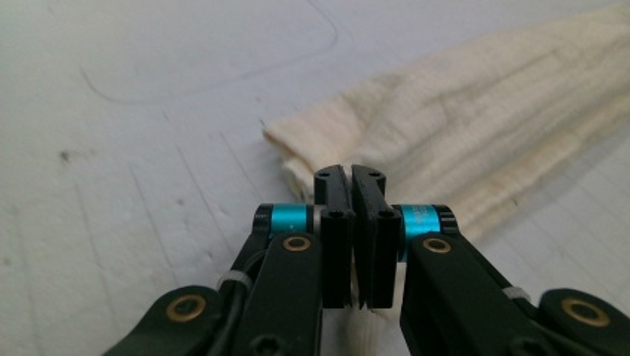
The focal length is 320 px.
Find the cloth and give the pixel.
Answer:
[477, 141]

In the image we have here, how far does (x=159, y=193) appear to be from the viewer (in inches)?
4.92

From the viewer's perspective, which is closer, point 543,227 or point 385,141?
point 385,141

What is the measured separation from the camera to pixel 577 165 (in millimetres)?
167

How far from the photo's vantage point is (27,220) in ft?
0.368

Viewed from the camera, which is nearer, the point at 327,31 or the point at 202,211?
the point at 202,211

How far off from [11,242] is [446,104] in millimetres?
166

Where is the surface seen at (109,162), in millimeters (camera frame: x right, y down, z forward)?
(-83, -6, 130)

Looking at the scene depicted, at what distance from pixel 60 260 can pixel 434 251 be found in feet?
0.384

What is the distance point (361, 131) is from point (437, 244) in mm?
62

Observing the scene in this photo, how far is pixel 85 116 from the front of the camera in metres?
0.141

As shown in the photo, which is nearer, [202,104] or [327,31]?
[202,104]

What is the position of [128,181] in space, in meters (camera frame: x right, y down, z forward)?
(-0.073, 0.001, 0.126)

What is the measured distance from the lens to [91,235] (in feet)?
0.368

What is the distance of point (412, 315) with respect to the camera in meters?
0.070

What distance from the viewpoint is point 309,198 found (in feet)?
0.342

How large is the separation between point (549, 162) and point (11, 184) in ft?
0.757

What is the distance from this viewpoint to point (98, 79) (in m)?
0.155
